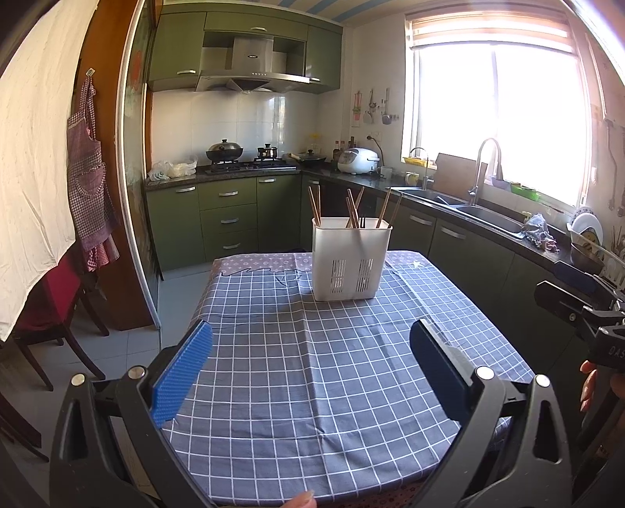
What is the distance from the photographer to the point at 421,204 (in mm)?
1020

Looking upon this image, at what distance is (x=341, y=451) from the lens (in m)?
0.207

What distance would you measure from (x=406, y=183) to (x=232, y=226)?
1357mm

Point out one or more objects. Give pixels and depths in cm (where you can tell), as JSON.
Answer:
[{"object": "white slotted utensil holder", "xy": [350, 259], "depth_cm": 43.8}, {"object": "blue checked cloth", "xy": [313, 371], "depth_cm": 32.1}, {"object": "red chair", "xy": [43, 313]}, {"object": "sink", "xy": [481, 215]}]

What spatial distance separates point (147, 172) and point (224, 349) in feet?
6.089

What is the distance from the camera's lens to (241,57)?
1.446 m

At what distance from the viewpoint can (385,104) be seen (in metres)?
1.639

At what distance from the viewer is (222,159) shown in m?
1.759

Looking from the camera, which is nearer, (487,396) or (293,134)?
(487,396)

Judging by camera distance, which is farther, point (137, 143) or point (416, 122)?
point (416, 122)

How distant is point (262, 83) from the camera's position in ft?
5.412

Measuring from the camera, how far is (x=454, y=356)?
0.075 meters

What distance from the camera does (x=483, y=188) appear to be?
3.810 ft

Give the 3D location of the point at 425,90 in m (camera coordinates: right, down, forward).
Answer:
(0.898, -1.284, 1.383)

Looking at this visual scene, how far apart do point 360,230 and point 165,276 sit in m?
1.841

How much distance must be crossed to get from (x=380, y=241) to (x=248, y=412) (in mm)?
353

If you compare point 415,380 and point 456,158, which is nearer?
point 415,380

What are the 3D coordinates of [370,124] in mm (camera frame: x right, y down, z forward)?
(526, -1156, 1837)
